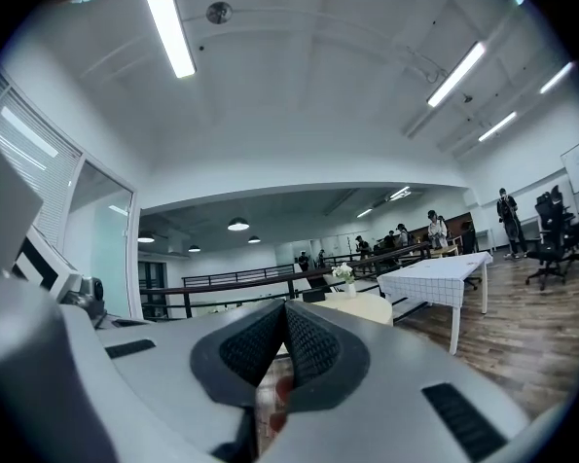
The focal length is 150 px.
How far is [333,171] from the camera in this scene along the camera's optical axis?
195.8 centimetres

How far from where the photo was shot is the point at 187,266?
5937mm

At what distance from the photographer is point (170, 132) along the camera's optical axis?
1.76m

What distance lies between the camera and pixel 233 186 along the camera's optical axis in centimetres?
173.5

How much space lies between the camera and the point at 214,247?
235.29 inches

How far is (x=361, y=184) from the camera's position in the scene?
2.06 metres

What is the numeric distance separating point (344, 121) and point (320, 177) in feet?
4.67

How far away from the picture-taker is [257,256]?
6482 millimetres

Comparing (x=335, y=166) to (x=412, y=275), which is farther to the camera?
(x=335, y=166)

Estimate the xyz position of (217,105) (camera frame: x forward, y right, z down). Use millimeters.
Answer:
(1681, -1076, -1895)

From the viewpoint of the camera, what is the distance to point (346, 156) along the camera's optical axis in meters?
2.06

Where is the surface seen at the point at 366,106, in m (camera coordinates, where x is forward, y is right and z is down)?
(1.932, 1.334, -2.167)

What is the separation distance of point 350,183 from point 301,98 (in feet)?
5.05

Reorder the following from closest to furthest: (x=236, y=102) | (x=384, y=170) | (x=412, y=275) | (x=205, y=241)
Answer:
(x=412, y=275) < (x=236, y=102) < (x=384, y=170) < (x=205, y=241)

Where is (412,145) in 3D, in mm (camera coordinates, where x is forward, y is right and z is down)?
(2468, 2751, -1932)

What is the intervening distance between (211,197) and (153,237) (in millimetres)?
2967

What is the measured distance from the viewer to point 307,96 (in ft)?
5.89

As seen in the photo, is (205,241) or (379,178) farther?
(205,241)

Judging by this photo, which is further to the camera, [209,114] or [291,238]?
[291,238]

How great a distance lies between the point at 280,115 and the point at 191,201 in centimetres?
190.4

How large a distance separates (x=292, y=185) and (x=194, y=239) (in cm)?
599.1

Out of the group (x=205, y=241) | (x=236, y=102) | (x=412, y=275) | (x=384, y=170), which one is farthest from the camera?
(x=205, y=241)

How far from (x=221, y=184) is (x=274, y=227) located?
15.152 feet
